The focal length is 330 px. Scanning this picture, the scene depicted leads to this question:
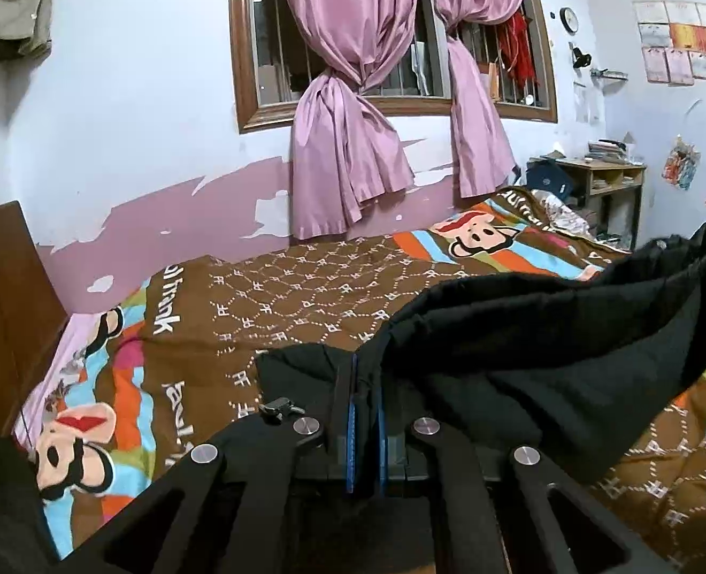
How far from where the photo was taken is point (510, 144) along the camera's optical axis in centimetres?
141.0

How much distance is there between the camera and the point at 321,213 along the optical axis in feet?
3.66

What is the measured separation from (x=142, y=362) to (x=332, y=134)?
2.895 ft

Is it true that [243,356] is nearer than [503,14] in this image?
Yes

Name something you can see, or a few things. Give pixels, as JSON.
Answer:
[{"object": "black garment", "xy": [546, 339]}]

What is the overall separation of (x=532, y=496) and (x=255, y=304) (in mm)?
756

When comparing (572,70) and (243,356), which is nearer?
(243,356)

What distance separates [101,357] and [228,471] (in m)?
0.84

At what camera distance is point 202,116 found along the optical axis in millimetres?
888

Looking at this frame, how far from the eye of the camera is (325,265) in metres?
0.97

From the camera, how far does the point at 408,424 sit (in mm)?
80

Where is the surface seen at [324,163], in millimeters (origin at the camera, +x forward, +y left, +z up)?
(1045, 98, 414)

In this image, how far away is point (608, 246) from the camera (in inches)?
37.47

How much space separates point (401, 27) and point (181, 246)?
1.14 meters

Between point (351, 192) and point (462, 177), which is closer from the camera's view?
point (351, 192)

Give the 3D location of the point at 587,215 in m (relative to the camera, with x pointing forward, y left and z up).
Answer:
(1.174, -1.053, 0.315)

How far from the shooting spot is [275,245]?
3.789 feet

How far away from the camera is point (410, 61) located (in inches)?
47.06
